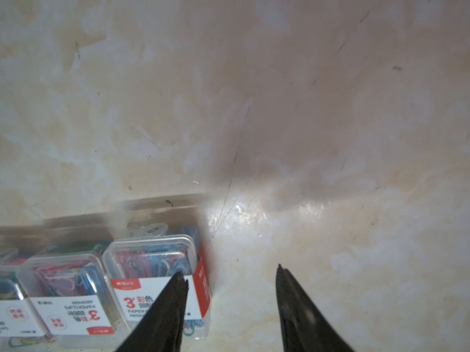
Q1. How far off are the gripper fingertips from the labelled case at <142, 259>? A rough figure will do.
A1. About 5 cm

